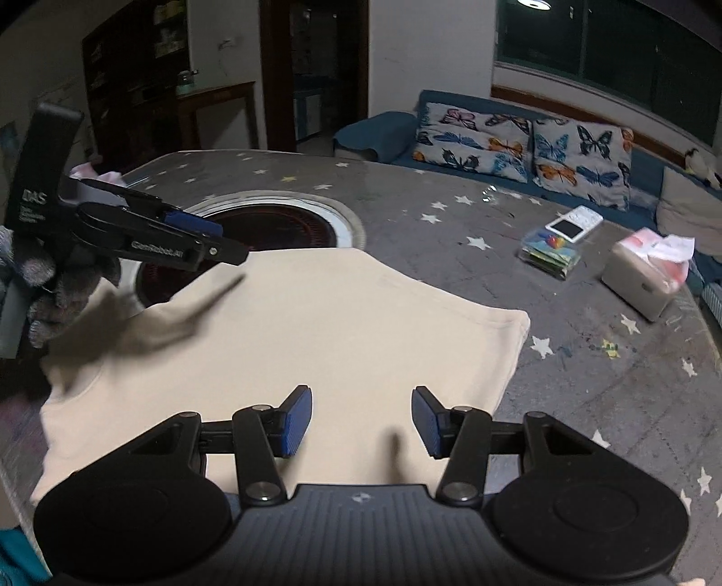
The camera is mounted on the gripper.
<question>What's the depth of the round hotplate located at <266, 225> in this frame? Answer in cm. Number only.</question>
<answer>39.0</answer>
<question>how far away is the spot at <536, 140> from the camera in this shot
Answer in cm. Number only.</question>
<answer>144.8</answer>
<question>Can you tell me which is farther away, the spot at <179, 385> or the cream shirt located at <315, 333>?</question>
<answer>cream shirt located at <315, 333></answer>
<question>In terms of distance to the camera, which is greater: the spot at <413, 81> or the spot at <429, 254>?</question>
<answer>spot at <413, 81></answer>
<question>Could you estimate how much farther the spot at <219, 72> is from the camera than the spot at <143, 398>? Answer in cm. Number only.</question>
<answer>183.5</answer>
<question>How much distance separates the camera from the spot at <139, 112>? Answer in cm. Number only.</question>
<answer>211.1</answer>
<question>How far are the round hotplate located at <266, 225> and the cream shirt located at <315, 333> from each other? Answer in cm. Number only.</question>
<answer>20.8</answer>
